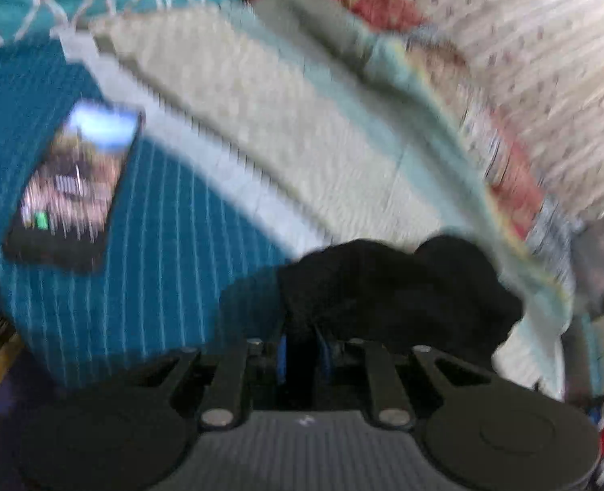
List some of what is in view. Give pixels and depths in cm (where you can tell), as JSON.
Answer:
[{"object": "phone", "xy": [77, 182], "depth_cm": 16.8}, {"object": "black pants", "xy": [399, 287]}, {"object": "cream zigzag bedspread", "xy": [257, 114], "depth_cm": 31.9}, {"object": "teal ribbed blanket", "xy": [137, 263], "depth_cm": 17.4}]

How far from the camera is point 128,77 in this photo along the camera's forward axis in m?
0.236

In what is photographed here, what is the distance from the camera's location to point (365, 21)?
0.654 metres

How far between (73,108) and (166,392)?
26.0 cm

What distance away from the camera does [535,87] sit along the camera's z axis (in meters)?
0.896

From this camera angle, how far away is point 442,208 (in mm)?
527

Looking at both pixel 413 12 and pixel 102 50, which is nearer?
pixel 102 50

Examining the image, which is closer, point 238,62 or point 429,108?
point 238,62

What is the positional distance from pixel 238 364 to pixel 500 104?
1.499 m

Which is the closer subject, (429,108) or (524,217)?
(429,108)

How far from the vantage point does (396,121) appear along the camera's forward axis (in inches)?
23.27

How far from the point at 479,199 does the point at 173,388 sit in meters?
0.731

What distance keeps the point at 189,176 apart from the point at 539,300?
3.462 ft

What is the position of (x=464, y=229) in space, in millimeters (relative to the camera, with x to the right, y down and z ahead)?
(333, -36, 556)

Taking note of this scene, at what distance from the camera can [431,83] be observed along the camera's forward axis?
59.0 cm

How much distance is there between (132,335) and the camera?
15.2 centimetres

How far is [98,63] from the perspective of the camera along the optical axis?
0.713 feet

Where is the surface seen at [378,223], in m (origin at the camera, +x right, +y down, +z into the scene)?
(0.092, -0.027, 0.354)
